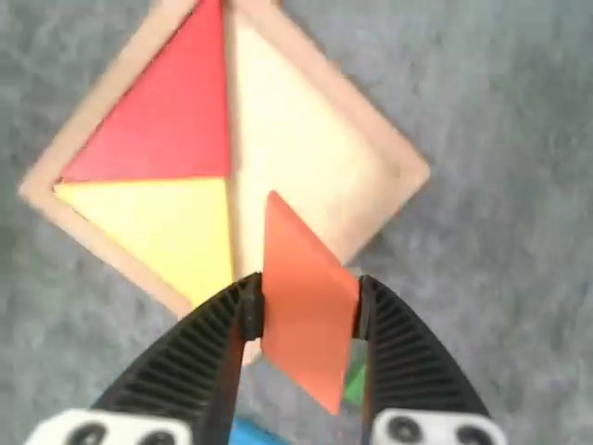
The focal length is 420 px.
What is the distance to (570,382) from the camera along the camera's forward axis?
22.0 centimetres

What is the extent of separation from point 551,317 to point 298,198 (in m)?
0.141

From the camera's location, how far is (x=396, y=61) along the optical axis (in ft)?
0.583

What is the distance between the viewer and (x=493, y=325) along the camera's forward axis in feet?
0.684

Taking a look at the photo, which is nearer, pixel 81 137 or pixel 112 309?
pixel 81 137

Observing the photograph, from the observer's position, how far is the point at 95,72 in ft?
0.557

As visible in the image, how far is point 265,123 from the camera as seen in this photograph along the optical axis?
17.7cm

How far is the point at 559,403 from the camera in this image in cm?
22.2

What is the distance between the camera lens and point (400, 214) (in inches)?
7.56

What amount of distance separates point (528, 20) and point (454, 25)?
3.3 centimetres

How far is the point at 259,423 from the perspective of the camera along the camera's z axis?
8.31 inches

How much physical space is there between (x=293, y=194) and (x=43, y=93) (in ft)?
0.360

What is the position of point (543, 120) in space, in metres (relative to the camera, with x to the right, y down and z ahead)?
(0.106, -0.046, 0.188)

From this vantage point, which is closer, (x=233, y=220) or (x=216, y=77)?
(x=216, y=77)

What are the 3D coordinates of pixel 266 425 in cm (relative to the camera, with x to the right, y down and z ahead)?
(-2.0, 10.2, 21.2)

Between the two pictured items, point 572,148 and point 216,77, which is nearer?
point 216,77

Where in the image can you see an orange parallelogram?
(305,320)

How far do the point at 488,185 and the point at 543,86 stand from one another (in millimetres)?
48
